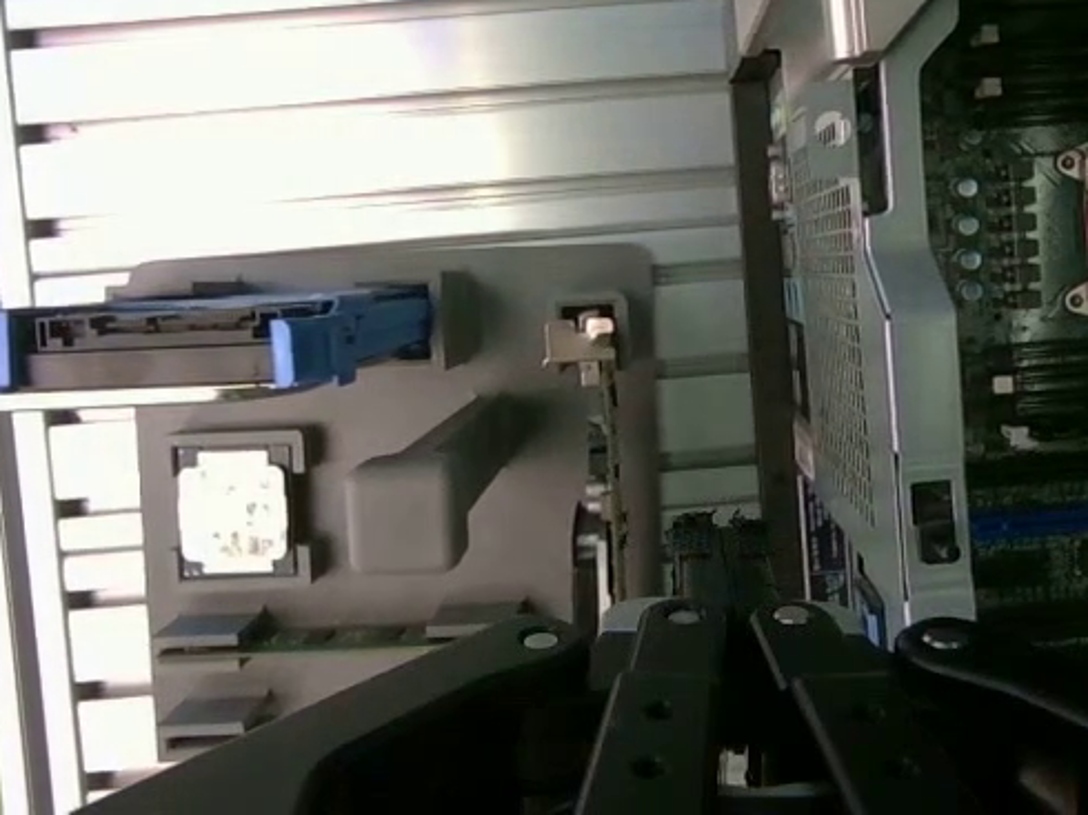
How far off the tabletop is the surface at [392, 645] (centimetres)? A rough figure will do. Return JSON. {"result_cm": 2}
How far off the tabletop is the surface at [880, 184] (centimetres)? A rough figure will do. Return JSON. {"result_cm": 14}
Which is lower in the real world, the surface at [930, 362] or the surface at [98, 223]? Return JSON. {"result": "surface at [98, 223]"}
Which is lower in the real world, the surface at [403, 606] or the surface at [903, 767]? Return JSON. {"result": "surface at [403, 606]"}
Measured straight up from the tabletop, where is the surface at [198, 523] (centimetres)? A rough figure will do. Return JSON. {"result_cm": 2}
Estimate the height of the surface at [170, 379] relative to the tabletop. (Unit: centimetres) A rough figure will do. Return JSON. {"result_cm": 15}
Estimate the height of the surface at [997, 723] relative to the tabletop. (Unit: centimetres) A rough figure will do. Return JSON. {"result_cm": 27}
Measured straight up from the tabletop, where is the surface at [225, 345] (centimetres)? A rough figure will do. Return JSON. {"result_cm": 15}
